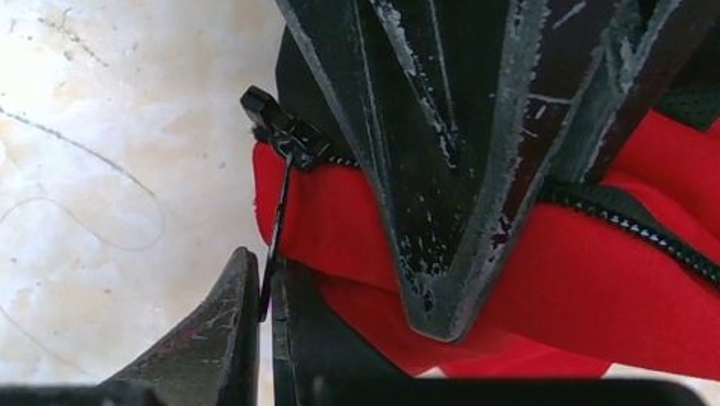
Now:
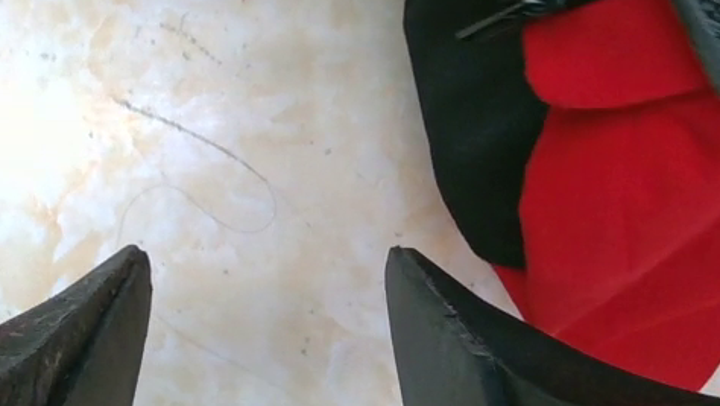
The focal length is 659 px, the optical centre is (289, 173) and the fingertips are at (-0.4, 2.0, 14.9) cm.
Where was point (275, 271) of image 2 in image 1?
[161, 289]
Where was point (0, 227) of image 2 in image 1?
out of view
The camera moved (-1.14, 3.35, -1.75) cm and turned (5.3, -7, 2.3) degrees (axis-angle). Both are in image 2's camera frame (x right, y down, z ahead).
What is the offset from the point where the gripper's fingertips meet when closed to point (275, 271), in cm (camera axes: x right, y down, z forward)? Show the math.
In image 1: (161, 289)
Lens distortion: small
Without the rotation = (161, 289) rotated by (-5.3, 7, -2.3) degrees = (247, 354)
Shift in y = 354 - 271 = 83 px
Pixels from centre = 354 - 173 = 181 px
Depth = (focal length * move down - pixels from centre * move ahead) / shift = (659 * 3.35 - 181 * (-1.75)) / 83 = (2207.65 - (-316.75)) / 83 = 2524.4 / 83 = 30.4 cm
Right of the camera = (x - centre x) * depth / focal length = (275 - 289) * 30.4 / 659 = -0.6 cm
Down from the camera = (y - centre y) * depth / focal length = (271 - 173) * 30.4 / 659 = 4.5 cm
Offset = (right, down, depth) - fingertips = (-0.6, 4.5, 30.4) - (-0.4, 2.0, 14.9) = (-0.2, 2.5, 15.5) cm
Would closing now pinch that exact spot? no
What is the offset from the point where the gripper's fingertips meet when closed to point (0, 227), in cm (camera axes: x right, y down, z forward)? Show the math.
In image 1: out of view, so can't triangulate
Estimated depth: about 28.2 cm
Right of the camera = (x - centre x) * depth / focal length = (0 - 289) * 28.2 / 659 = -12.4 cm
Down from the camera = (y - centre y) * depth / focal length = (227 - 173) * 28.2 / 659 = 2.3 cm
Offset = (right, down, depth) - fingertips = (-12.4, 2.3, 28.2) - (-0.4, 2.0, 14.9) = (-12.0, 0.3, 13.3) cm
Would closing now pinch that exact spot? no
